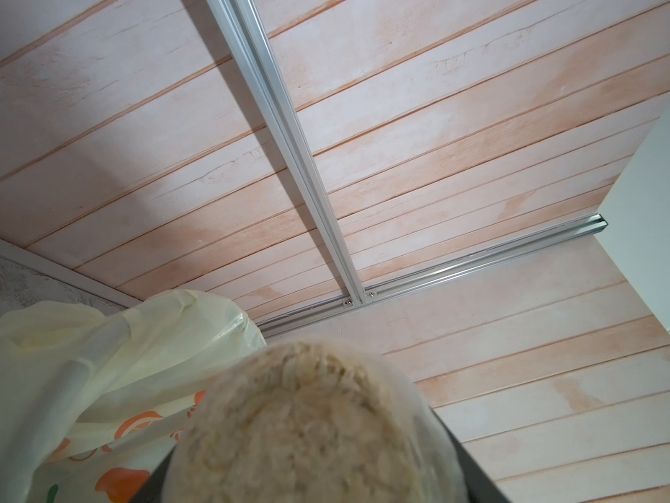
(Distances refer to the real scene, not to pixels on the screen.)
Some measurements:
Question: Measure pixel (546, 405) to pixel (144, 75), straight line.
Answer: Just about 31.7 inches.

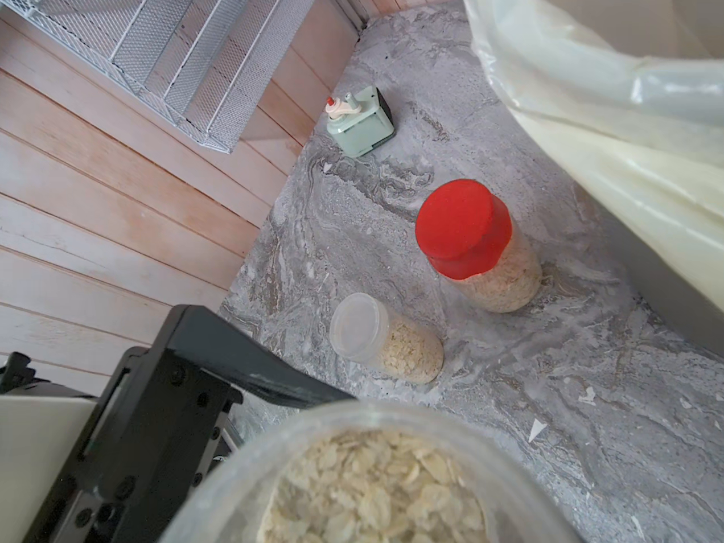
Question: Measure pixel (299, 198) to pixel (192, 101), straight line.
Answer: Just about 8.1 inches.

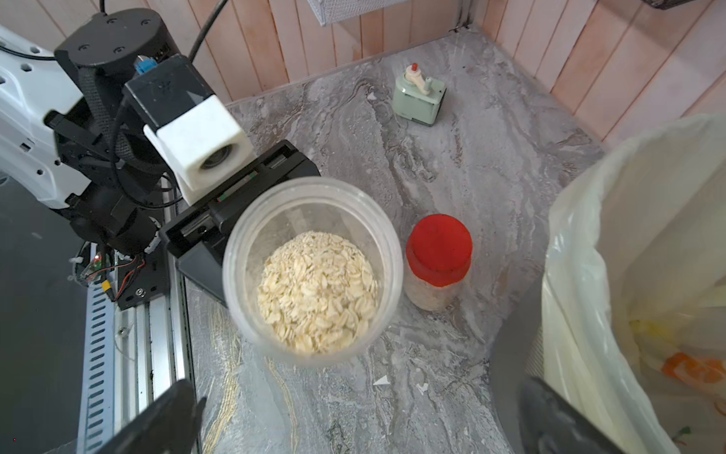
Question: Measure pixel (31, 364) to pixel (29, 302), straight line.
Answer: Just about 3.6 inches.

